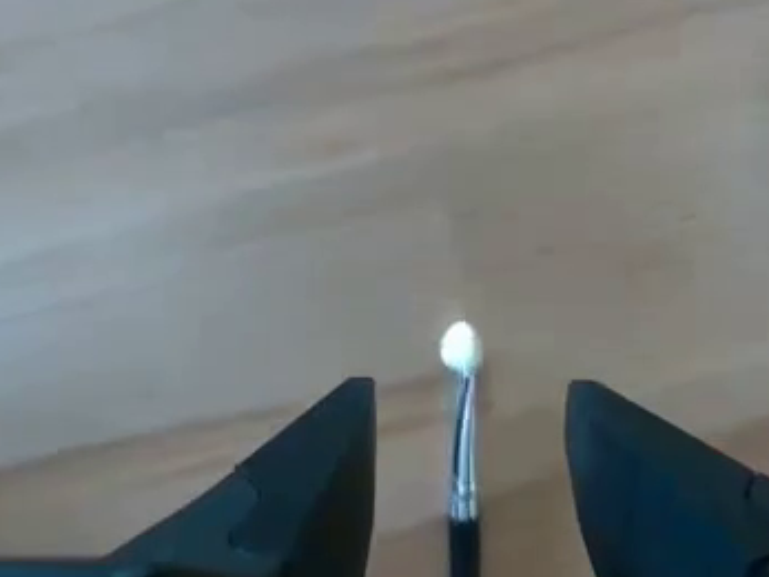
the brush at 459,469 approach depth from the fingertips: 1 inch
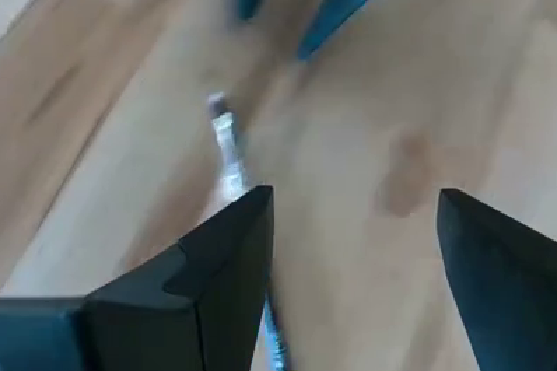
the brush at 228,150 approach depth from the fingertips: 2 inches
